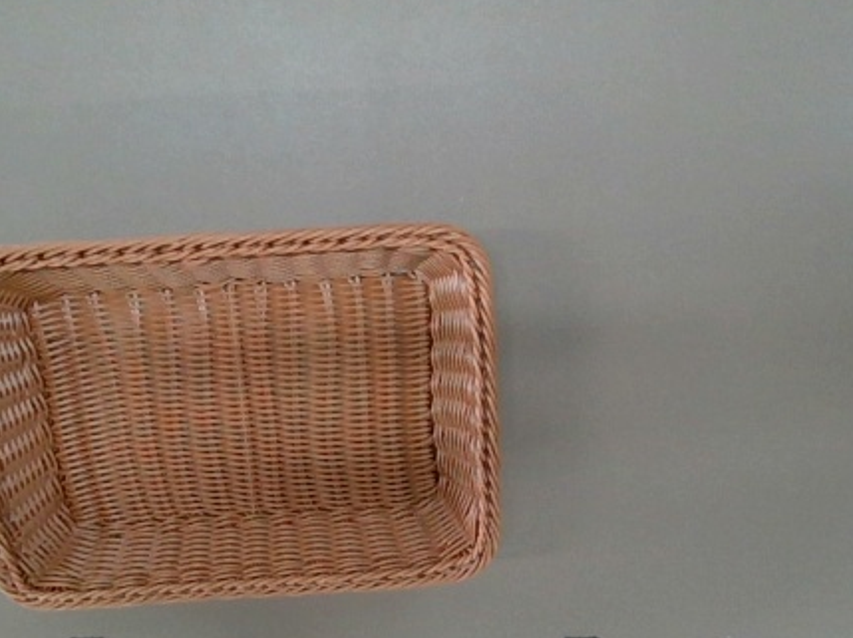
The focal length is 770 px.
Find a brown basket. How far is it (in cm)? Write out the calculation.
Location: (249, 414)
Endpoints: (208, 234), (231, 595)
Size in the image = sqrt((231 - 208)**2 + (595 - 234)**2) = 362 px
Actual size ~ 24.2 cm
Depth = focal length * actual size / size in the image = 770 * 24.2 / 362 = 51.5 cm
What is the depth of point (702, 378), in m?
0.56
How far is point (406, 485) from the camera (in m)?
0.57
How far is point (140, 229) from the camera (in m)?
0.52
